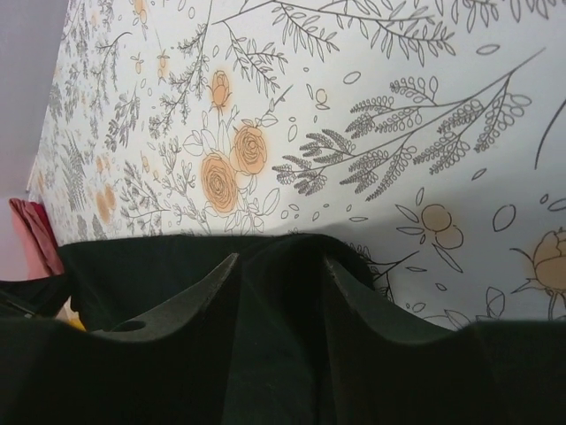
Prompt: is the camera less than 40 cm away from the spot at x=79, y=279
Response: no

Prompt: is the camera less than 30 cm away from the spot at x=24, y=84
Response: no

Prompt: is the camera less than 37 cm away from the spot at x=124, y=80
Response: yes

Prompt: is the camera less than 9 cm away from the spot at x=413, y=235
Response: no

Prompt: is the camera less than 40 cm away from the spot at x=224, y=161
Response: yes

